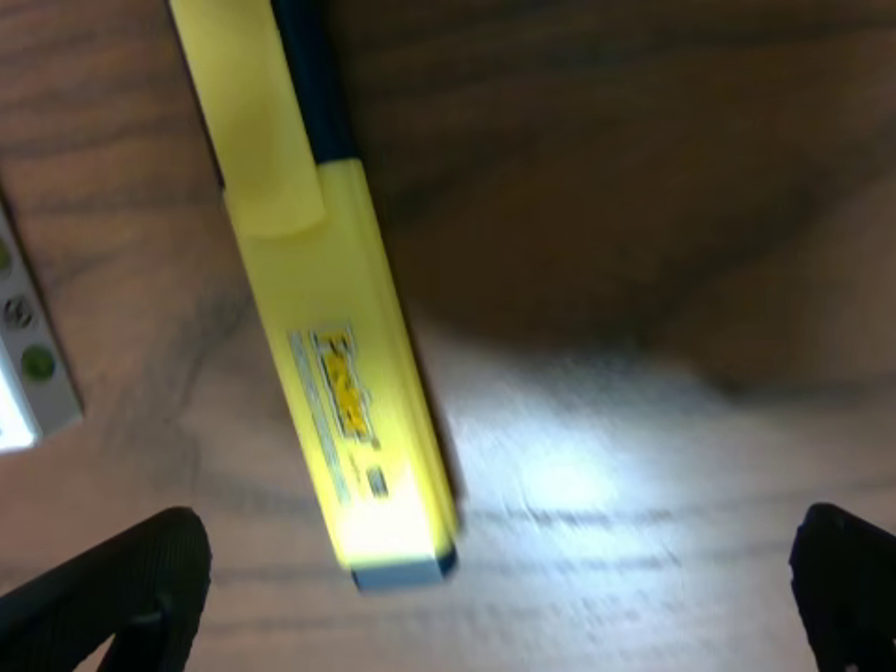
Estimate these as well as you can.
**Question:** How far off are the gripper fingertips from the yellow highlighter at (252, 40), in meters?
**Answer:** 0.091

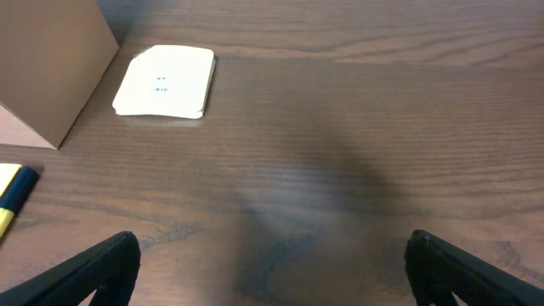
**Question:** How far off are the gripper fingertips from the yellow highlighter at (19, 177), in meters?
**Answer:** 0.213

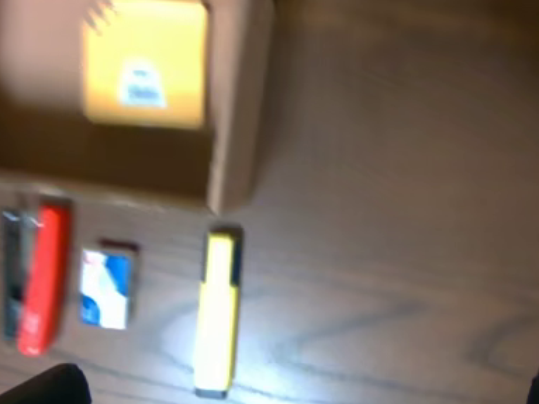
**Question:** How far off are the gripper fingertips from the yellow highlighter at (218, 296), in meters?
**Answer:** 0.225

